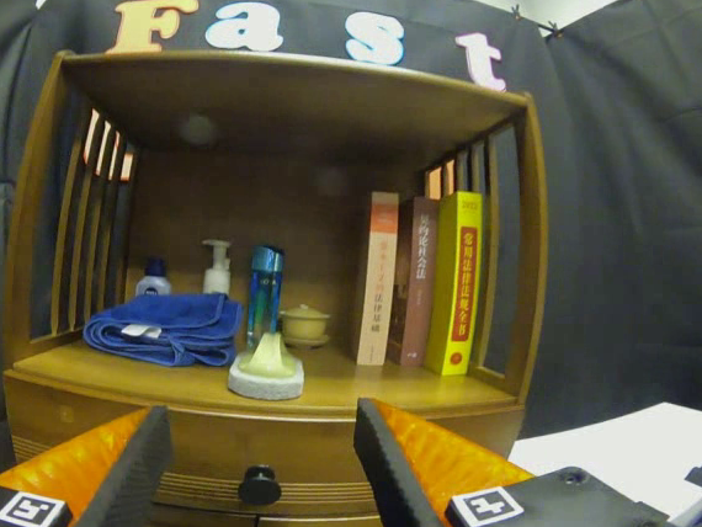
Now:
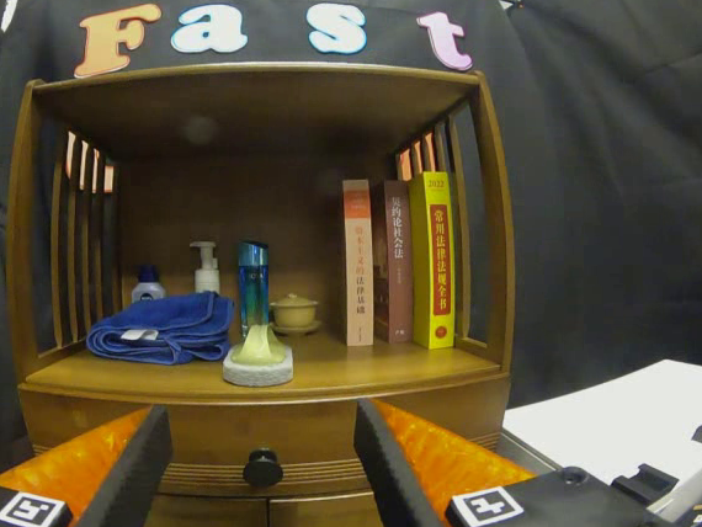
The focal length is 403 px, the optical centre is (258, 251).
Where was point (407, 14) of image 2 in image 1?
[445, 32]
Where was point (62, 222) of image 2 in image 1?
[73, 204]
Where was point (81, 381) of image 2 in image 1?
[74, 374]
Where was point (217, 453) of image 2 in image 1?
[214, 466]
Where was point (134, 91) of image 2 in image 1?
[165, 74]
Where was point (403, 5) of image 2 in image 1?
[443, 23]
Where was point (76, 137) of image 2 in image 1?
[100, 117]
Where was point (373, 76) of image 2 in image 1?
[417, 85]
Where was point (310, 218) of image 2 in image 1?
[331, 228]
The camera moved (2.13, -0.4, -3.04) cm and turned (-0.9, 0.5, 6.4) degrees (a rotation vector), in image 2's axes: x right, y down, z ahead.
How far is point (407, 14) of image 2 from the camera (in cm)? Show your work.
In image 1: (445, 32)
Lens distortion: too large to triangulate
Depth ≈ 123.5 cm
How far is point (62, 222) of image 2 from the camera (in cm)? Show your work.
In image 1: (73, 204)
Lens distortion: too large to triangulate
Depth ≈ 54.5 cm
